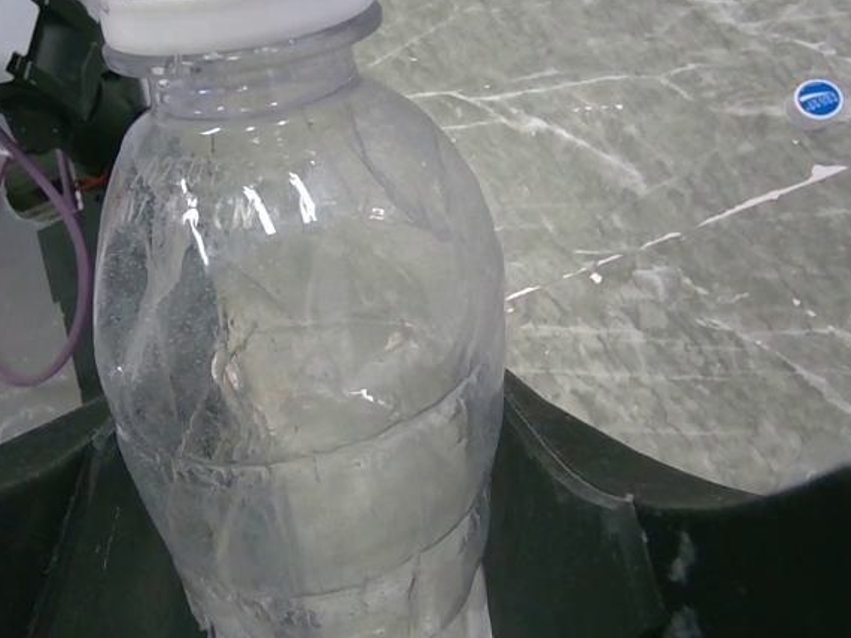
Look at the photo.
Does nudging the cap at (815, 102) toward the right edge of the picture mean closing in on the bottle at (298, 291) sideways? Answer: no
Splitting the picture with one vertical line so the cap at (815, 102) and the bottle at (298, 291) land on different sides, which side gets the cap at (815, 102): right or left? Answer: right
